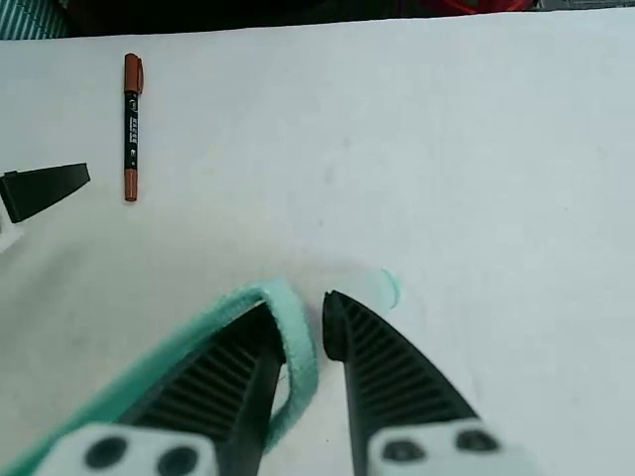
[INFO] measured depth of pixel (393, 276): 28.9 centimetres.
[INFO] dist pixel (379, 358) to pixel (492, 320): 20.4 centimetres.
[INFO] pixel (37, 93) observed depth: 31.4 centimetres.
[INFO] measured depth of pixel (475, 250): 29.3 centimetres.
